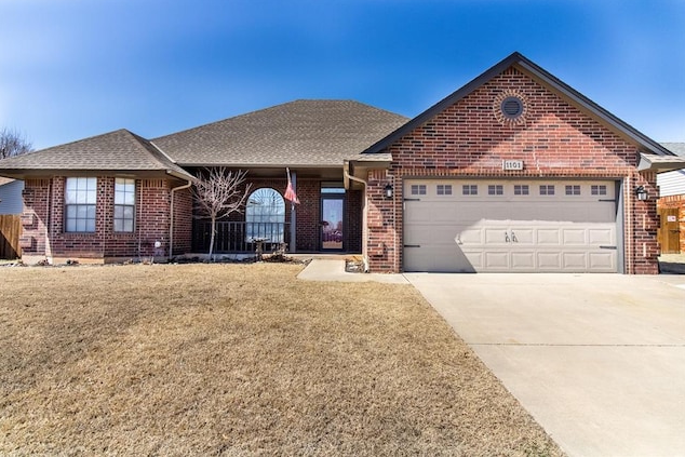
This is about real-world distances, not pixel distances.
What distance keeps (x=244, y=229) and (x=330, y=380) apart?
37.1 feet

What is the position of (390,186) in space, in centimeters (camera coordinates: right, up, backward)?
(120, 105, -860)

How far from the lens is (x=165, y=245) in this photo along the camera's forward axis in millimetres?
11022

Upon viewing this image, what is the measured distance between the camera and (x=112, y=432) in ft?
7.44

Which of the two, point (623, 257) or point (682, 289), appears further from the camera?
point (623, 257)

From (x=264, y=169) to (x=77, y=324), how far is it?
28.8 ft

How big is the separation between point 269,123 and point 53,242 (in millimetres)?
8945

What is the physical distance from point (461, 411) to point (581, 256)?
8288mm

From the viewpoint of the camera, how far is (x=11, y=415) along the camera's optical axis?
249 cm

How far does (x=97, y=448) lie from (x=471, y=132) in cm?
900

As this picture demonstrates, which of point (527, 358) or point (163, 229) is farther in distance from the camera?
point (163, 229)

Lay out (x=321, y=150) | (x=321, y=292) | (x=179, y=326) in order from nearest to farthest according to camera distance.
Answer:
(x=179, y=326) → (x=321, y=292) → (x=321, y=150)

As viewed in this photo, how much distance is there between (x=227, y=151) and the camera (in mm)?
12852

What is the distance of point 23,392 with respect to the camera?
2.79 metres

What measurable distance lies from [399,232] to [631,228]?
19.1 feet

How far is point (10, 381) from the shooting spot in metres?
2.96

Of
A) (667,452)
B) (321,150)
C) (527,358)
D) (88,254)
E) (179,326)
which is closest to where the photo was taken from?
(667,452)

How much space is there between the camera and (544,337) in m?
4.17

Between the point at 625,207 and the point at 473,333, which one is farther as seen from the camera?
the point at 625,207

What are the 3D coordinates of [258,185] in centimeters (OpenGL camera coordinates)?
(-335, 173, -1378)

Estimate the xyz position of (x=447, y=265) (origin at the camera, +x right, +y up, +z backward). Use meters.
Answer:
(2.71, -0.94, -8.88)

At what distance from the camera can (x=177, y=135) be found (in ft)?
47.0

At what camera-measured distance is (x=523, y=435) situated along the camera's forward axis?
2.25 meters
